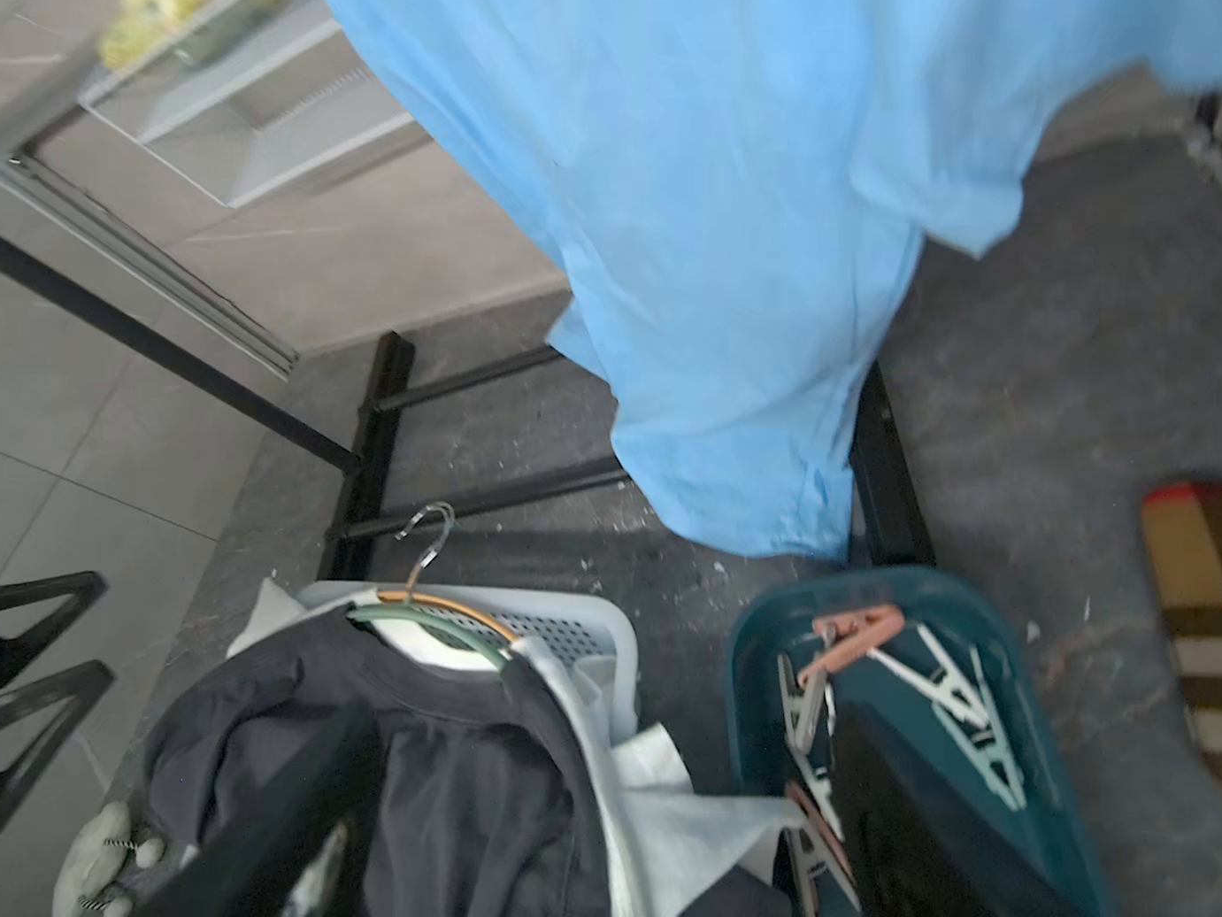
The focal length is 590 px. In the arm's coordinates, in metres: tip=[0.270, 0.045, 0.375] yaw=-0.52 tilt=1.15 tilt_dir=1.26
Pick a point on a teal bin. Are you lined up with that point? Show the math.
Teal bin: at (1044, 830)
Spot straight below the gripper: (864, 826)
Error right in the picture ≈ 0.093 m
Error up in the picture ≈ -0.003 m
Picture right, in the arm's axes = (cos(yaw), sin(yaw)) = (cos(-0.52), sin(-0.52)) = (0.868, -0.497)
Picture up, in the arm's axes = (-sin(yaw), cos(yaw)) = (0.497, 0.868)
Move = error right × picture right + error up × picture up = 0.093 × (0.868, -0.497) + (-0.003) × (0.497, 0.868) = (0.079, -0.049) m
Target = tip + move = (0.270, 0.045) + (0.079, -0.049) = (0.349, -0.004) m
Distance to move = √(0.079² + (-0.049)²) = 0.093 m
Lined up (within 0.02 m)? 0.093 ≥ 0.02, so no
